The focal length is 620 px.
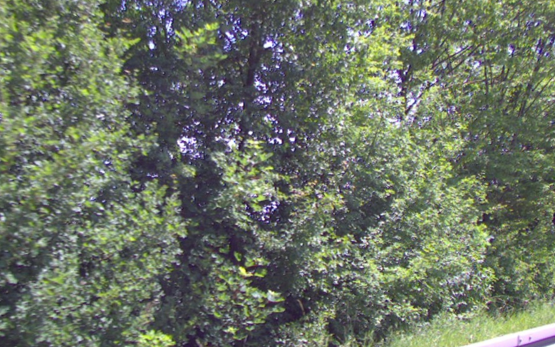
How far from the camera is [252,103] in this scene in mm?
9191

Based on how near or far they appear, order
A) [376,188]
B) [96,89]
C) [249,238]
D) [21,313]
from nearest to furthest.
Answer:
[21,313] → [96,89] → [249,238] → [376,188]

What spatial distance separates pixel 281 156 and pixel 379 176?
5.64 feet

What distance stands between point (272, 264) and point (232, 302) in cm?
72

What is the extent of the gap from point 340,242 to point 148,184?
3.43 m

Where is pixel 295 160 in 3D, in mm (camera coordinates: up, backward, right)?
(172, -9308, 241)

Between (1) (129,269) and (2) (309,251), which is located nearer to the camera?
(1) (129,269)

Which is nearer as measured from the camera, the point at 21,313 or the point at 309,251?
the point at 21,313

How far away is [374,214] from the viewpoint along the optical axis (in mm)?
10142

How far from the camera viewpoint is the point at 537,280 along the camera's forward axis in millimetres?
16663

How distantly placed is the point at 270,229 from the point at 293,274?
0.86 m

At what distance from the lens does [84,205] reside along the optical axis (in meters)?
6.35

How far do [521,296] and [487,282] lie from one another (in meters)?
3.95

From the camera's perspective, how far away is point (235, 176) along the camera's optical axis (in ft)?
23.3

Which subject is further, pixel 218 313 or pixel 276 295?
pixel 218 313

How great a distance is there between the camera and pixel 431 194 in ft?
35.5

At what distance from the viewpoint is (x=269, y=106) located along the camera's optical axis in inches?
349

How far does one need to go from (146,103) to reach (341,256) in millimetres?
3341

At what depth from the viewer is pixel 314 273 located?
29.3 feet

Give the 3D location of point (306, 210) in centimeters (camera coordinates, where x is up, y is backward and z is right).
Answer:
(-46, -821, 36)

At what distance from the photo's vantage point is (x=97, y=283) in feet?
18.6

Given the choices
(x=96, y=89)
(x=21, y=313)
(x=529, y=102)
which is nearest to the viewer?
(x=21, y=313)

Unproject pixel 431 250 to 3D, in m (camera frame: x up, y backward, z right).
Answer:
(-1.04, -9.10, 2.08)
